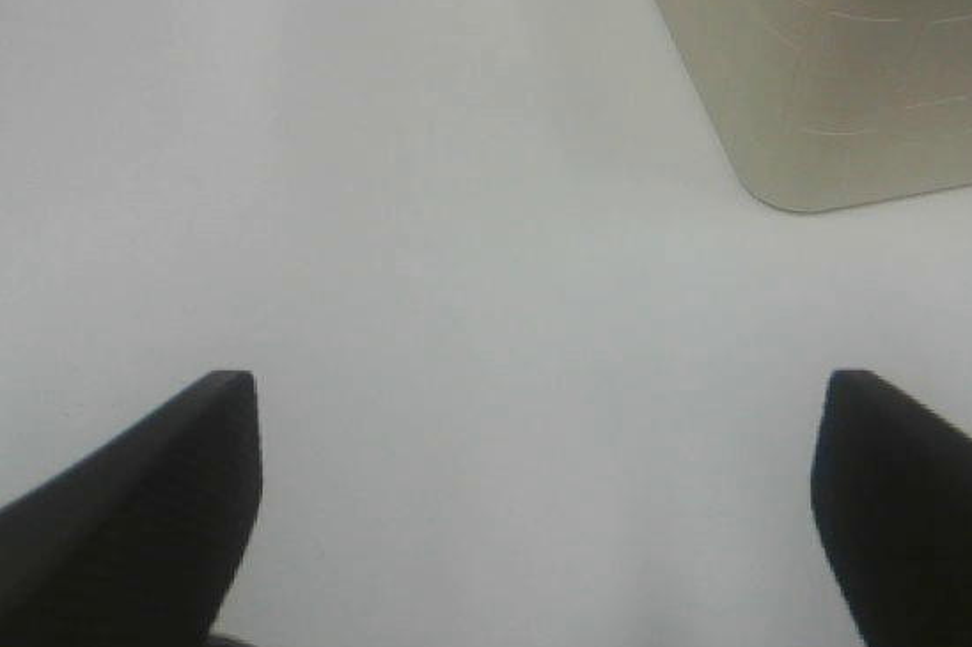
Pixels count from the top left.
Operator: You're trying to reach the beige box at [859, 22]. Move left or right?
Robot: right
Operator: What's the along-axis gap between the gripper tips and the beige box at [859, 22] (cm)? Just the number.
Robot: 23.8
